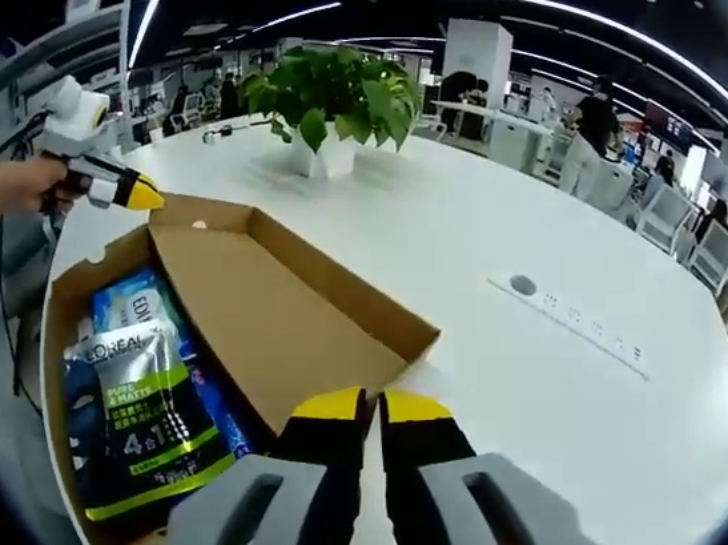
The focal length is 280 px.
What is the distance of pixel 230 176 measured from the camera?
0.588 metres

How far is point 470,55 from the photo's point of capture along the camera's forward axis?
12.275 feet

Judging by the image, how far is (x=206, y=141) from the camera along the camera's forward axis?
34.04 inches

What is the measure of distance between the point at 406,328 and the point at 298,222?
0.268 meters

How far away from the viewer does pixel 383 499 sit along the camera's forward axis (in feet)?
0.497

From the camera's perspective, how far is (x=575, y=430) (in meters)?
0.178

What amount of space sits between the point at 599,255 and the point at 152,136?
169.5 cm

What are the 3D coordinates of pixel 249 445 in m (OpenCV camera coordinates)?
(-0.073, 0.111, 0.143)

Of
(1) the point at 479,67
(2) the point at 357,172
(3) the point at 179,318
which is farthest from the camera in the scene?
(1) the point at 479,67

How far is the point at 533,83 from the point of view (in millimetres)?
4371

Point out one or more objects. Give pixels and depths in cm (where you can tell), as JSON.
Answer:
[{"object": "flat socket strip", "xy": [570, 318], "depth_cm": 29.0}, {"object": "open cardboard shoe box", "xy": [64, 301]}, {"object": "potted green plant", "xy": [330, 107], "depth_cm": 43.0}]

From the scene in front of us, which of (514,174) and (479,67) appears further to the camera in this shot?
(479,67)

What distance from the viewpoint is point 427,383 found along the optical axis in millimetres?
231

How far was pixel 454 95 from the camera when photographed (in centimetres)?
405.9

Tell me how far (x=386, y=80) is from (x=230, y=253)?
0.421 meters

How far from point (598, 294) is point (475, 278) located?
22.4 cm

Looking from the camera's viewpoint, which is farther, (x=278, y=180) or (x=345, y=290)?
(x=278, y=180)

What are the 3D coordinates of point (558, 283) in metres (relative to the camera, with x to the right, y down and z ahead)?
(0.286, 0.018, 0.343)
